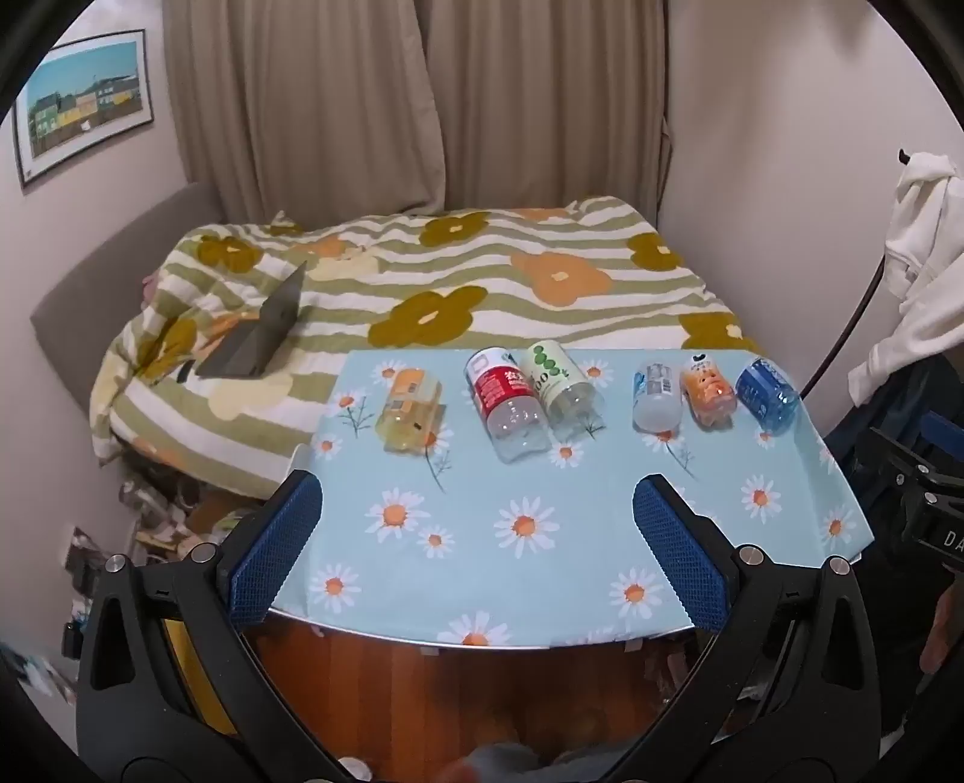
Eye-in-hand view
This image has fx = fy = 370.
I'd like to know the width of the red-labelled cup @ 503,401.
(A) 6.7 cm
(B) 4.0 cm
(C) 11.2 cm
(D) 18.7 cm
A
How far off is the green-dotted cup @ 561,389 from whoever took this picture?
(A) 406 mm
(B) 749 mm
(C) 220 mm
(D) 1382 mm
A
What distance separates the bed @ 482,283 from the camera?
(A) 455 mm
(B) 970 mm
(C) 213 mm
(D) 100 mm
B
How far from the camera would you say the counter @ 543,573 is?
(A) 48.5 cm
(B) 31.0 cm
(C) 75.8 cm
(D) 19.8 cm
B
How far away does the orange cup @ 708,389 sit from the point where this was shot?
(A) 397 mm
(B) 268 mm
A
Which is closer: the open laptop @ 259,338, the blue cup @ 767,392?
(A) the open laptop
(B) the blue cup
B
